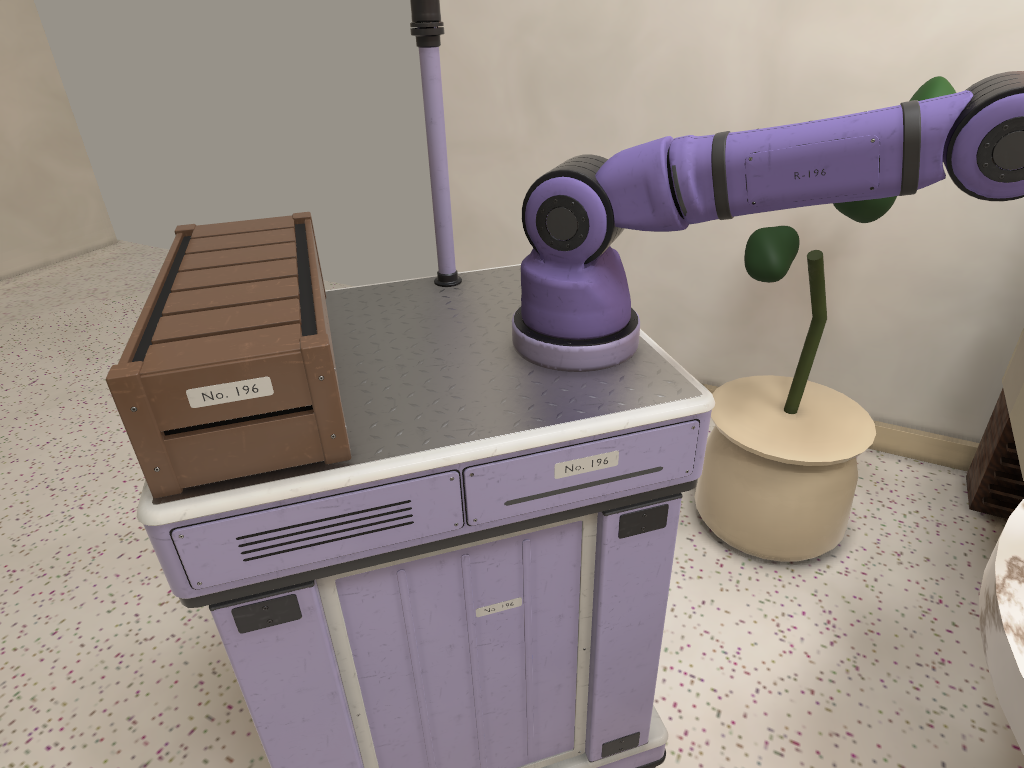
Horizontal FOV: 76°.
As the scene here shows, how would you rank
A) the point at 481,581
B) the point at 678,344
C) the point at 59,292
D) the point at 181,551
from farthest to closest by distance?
the point at 59,292
the point at 678,344
the point at 481,581
the point at 181,551

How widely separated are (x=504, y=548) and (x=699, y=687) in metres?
0.920

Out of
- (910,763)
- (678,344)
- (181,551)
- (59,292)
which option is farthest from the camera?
(59,292)

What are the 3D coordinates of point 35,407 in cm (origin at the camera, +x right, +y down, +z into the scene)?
(-197.1, 9.7, 268.9)

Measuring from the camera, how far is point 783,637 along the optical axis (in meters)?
1.632

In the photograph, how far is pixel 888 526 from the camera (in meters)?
1.956

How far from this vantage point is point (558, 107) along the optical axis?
2271 millimetres

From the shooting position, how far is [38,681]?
5.202ft

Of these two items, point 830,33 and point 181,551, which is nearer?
point 181,551

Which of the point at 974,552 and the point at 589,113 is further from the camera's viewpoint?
the point at 589,113

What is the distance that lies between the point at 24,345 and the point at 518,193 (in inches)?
101.44

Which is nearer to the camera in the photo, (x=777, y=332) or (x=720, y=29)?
(x=720, y=29)

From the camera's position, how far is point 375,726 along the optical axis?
98.6cm

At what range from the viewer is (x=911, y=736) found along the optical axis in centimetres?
140.8

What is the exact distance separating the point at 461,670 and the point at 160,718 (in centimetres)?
95.4

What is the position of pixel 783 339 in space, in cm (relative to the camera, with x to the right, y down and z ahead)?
(95.2, -15.6, 227.9)

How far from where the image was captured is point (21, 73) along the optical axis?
384.0cm

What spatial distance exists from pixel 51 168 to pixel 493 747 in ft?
15.041

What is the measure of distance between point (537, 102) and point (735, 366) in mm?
1193

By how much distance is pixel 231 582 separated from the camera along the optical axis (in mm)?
745

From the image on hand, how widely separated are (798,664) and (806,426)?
0.602 meters

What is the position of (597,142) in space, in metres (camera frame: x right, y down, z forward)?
(0.298, -0.841, 2.264)

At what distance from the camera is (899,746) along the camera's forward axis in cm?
139.0
